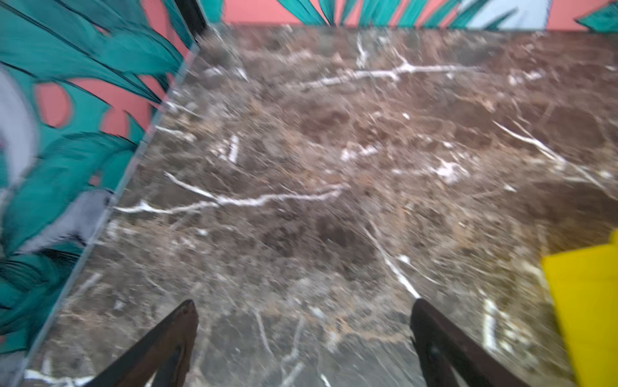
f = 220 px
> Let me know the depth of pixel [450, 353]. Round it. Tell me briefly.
Pixel [450, 353] sits 7 cm from the camera.
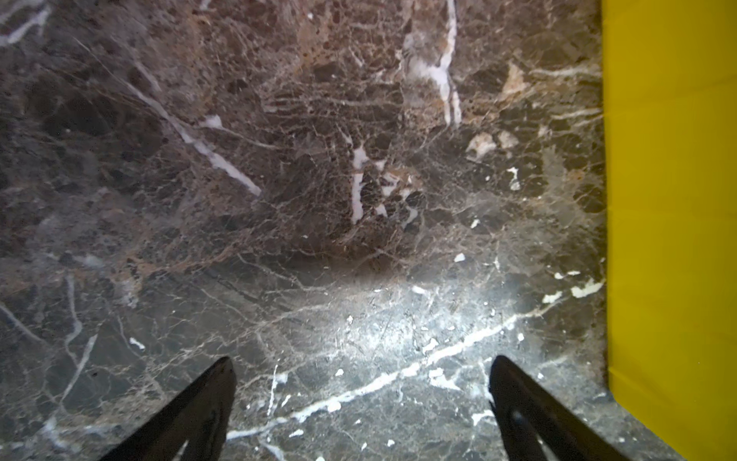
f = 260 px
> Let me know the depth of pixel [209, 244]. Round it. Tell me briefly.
Pixel [209, 244] sits 14 cm from the camera.
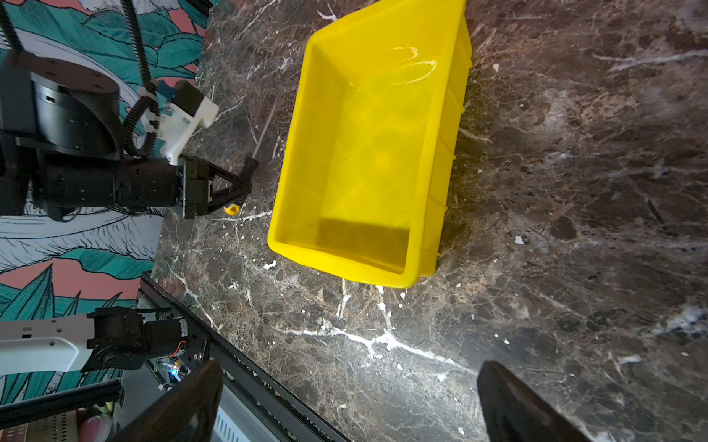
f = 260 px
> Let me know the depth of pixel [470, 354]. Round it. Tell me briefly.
Pixel [470, 354] sits 22 cm from the camera.
